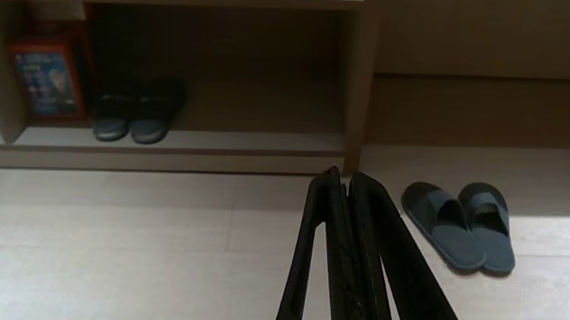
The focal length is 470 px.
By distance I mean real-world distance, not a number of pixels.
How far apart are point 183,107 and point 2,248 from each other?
0.533 meters

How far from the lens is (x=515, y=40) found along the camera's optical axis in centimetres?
146.1

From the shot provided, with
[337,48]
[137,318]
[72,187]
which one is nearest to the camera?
[137,318]

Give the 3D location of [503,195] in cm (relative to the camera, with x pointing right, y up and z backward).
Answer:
(53.1, -8.6, -109.9)

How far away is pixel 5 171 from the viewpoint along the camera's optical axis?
1163 millimetres

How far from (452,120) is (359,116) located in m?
0.434

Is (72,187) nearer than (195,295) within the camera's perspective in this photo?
No

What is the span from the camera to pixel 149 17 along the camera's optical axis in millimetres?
1439

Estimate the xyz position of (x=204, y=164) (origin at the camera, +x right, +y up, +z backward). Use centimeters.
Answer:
(-19.3, -1.2, -114.6)

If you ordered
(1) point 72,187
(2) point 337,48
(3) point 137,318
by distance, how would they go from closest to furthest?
(3) point 137,318 → (1) point 72,187 → (2) point 337,48

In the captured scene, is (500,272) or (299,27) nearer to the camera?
(500,272)

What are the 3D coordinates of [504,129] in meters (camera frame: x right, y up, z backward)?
(0.629, 0.089, -1.314)

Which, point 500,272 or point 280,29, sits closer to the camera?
point 500,272

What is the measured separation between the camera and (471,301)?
0.865 meters

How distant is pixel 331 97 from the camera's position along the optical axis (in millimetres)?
1299

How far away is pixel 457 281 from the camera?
0.902 meters

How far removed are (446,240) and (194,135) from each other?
0.639 meters

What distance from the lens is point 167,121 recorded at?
1.178 metres

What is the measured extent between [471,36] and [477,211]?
0.701m

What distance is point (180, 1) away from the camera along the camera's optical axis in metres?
0.911

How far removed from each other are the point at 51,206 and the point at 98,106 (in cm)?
27.7

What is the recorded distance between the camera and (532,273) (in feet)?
3.009

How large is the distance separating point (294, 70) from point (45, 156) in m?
0.707
